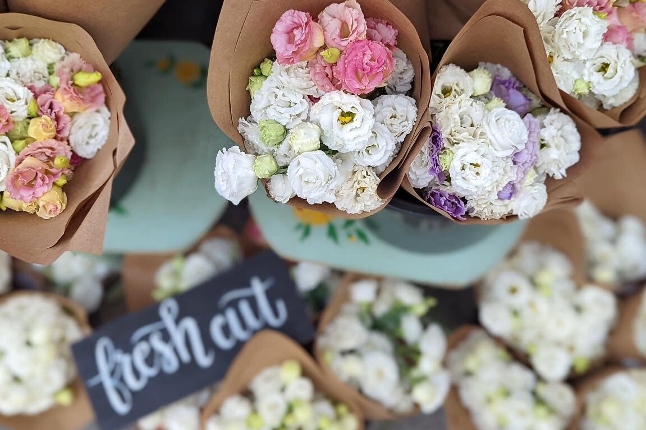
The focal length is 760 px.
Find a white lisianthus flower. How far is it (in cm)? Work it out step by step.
Location: (558, 144)
Endpoints: (555, 178), (559, 110)
Apparent size = √((559 - 555)² + (178 - 110)²) = 68 px
True size ≈ 7.3 cm
Distance = focal length × true size / apparent size = 760 × 7.3 / 68 = 81.6 cm
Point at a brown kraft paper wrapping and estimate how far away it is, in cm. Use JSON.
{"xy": [86, 176], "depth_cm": 84.5}
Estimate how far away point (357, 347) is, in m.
1.243
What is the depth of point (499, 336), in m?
1.317
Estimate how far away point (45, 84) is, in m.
0.832
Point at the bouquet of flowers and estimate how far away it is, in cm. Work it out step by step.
Location: (325, 112)
Endpoints: (275, 199), (376, 18)
Apparent size = √((376 - 275)² + (199 - 18)²) = 207 px
True size ≈ 20.6 cm
Distance = focal length × true size / apparent size = 760 × 20.6 / 207 = 75.6 cm
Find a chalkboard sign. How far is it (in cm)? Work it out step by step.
Location: (186, 341)
Endpoints: (88, 392), (294, 284)
Apparent size = √((294 - 88)² + (392 - 284)²) = 233 px
True size ≈ 37.0 cm
Distance = focal length × true size / apparent size = 760 × 37.0 / 233 = 120.7 cm
